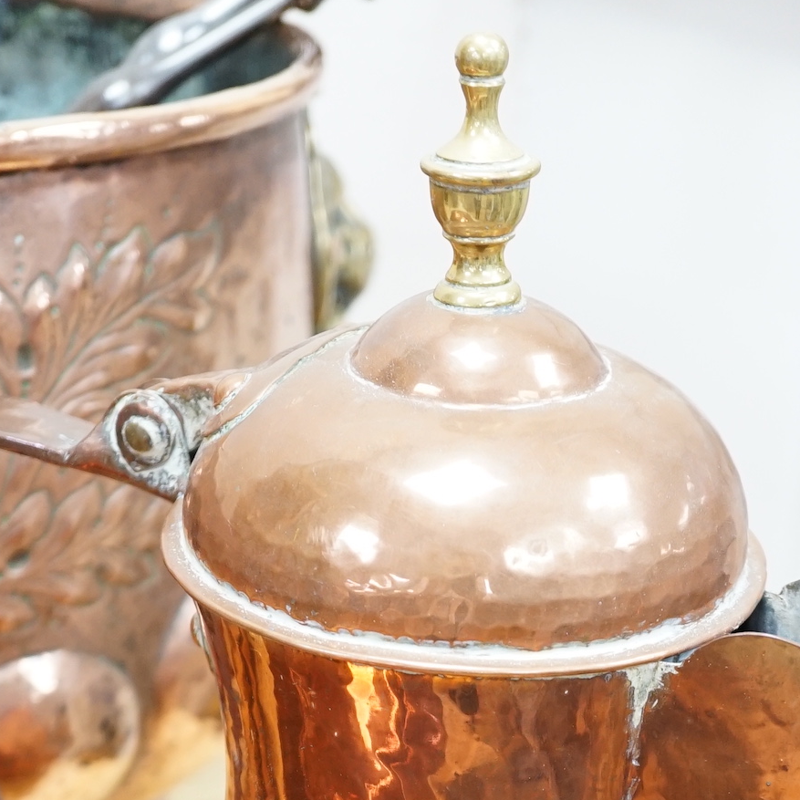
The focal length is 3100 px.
Find the true width of the domed copper lid at column 467, row 473. Measure in metres. No need to be exact.
0.11

Along whichever side is longest, how long is the copper rim at column 461, row 649 (metres)? No need to be exact.
0.10

Can you estimate how far the copper rim at column 461, row 649 is from the domed copper lid at column 467, row 473 (metres)? No need to be exact.
0.03

